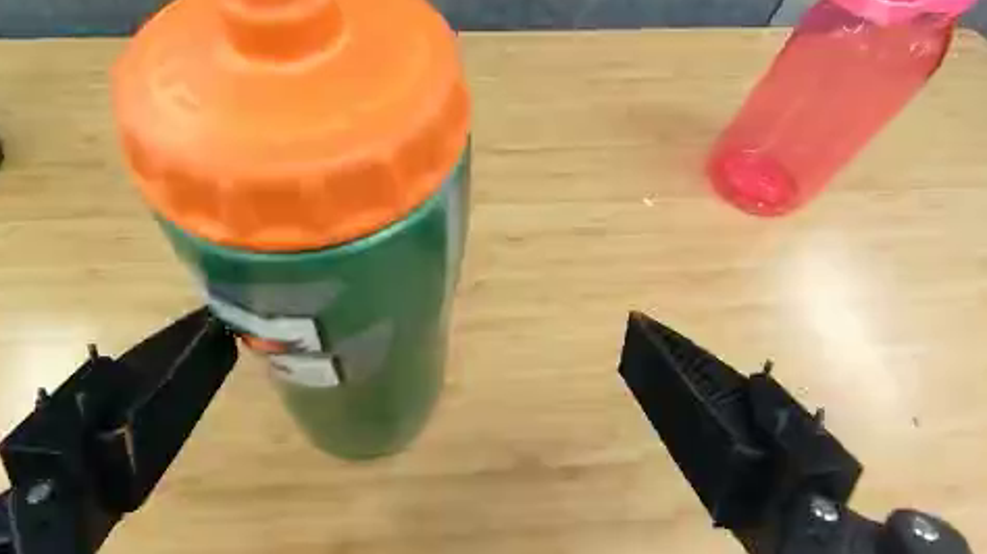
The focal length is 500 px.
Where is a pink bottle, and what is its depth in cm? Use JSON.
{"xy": [863, 51], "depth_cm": 22.5}
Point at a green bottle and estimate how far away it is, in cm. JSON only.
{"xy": [290, 94], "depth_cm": 7.8}
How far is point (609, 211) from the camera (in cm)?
32.0
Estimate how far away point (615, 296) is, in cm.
28.3
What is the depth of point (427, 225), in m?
0.098
